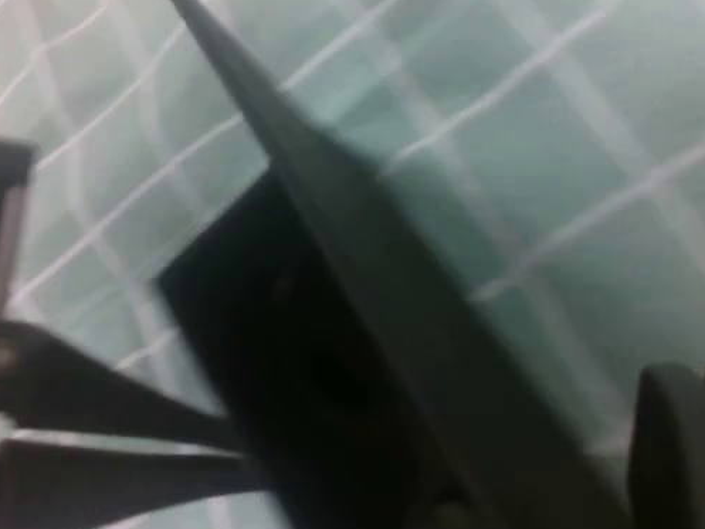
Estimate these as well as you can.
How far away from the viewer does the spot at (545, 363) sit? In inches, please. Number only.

8.6

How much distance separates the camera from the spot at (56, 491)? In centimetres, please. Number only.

21.1

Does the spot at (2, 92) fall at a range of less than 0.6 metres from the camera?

Yes.

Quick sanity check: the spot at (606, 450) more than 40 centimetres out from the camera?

No.

